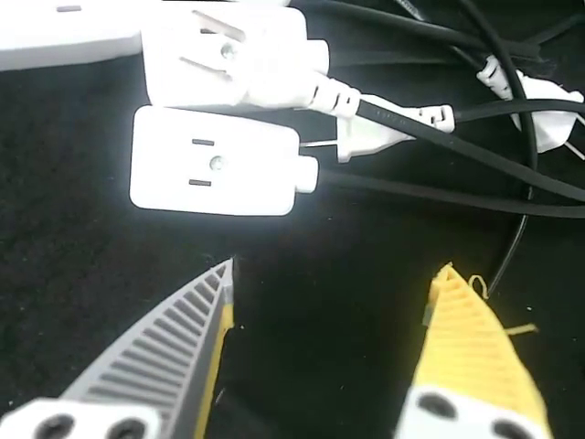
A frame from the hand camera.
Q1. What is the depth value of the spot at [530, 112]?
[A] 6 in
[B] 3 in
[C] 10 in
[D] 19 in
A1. [A]

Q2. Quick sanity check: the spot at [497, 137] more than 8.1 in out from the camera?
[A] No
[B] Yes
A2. [A]

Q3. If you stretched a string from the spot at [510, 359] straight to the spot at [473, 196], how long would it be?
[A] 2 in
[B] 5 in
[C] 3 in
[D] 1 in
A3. [C]

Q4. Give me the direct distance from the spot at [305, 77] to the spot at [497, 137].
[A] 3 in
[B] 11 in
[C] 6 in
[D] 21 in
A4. [A]

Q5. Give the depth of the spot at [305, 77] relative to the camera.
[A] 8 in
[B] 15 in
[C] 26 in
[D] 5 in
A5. [D]

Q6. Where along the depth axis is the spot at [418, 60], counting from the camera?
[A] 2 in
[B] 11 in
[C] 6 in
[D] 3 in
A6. [C]

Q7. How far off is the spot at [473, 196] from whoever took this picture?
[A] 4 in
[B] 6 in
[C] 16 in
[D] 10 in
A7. [B]

